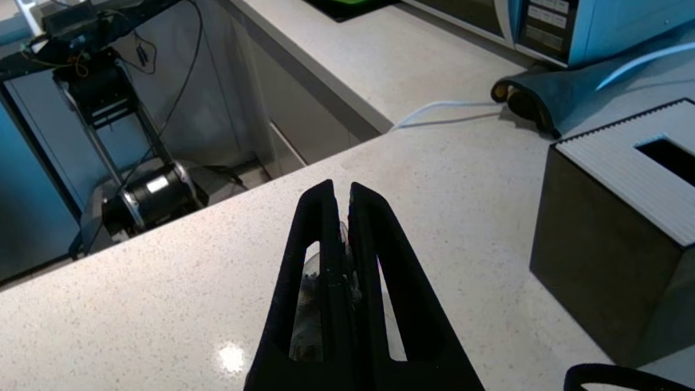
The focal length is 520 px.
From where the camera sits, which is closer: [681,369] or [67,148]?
[681,369]

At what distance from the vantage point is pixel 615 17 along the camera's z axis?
0.709 metres

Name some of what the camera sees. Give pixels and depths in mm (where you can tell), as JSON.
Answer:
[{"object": "tea bag", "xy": [309, 309]}, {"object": "black tissue box", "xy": [663, 221], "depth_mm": 360}]

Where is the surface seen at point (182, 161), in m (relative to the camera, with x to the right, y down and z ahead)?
(-0.611, -0.125, 1.901)

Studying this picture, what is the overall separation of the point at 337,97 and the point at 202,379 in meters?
0.635

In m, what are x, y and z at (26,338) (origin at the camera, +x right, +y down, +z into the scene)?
(-0.354, 0.158, 0.537)

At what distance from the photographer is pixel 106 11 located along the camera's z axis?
1269mm

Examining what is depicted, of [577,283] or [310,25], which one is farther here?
[310,25]

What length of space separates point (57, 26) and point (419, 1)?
865 mm

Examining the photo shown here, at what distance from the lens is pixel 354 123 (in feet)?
3.119

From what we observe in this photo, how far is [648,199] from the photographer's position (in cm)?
37.7

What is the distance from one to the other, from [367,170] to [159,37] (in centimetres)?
115.8

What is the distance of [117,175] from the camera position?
4.570 ft

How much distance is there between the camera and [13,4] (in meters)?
1.510

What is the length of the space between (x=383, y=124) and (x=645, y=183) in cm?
43.2

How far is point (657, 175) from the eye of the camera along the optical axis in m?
0.394

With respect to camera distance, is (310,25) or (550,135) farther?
(310,25)

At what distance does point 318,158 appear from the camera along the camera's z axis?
4.253 ft
